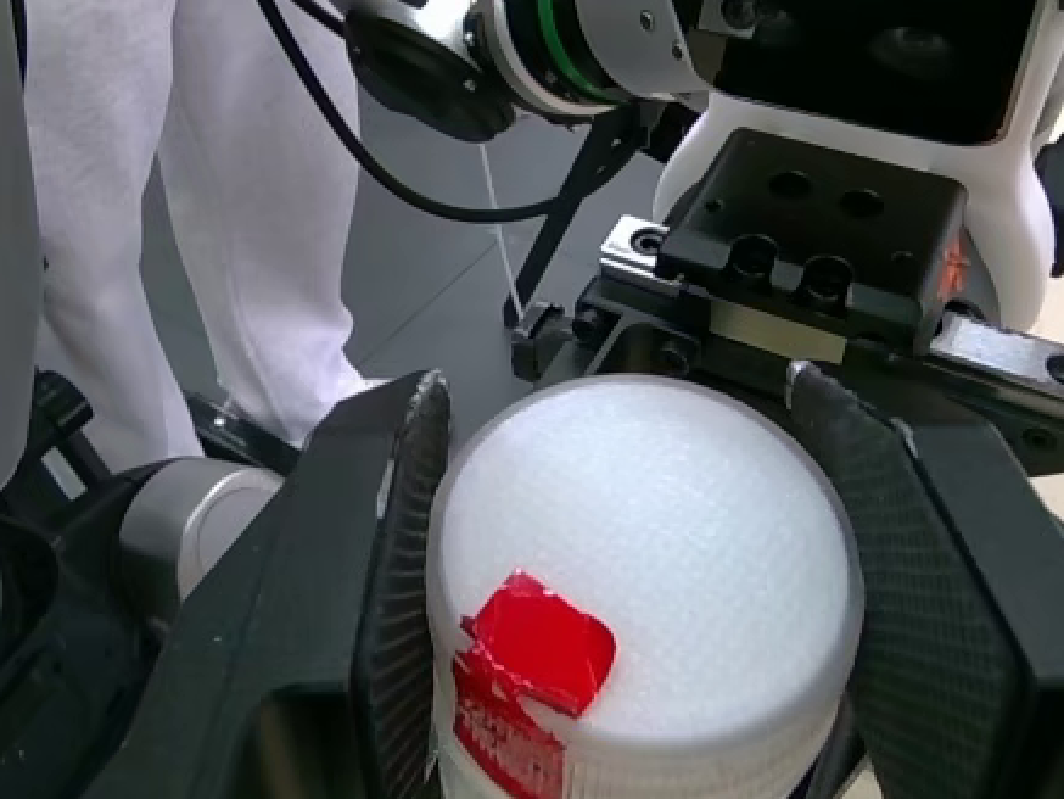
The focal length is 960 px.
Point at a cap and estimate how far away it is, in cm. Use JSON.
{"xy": [644, 573], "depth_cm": 7.8}
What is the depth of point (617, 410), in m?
0.090
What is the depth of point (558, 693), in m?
0.069
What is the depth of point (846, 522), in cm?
8.4
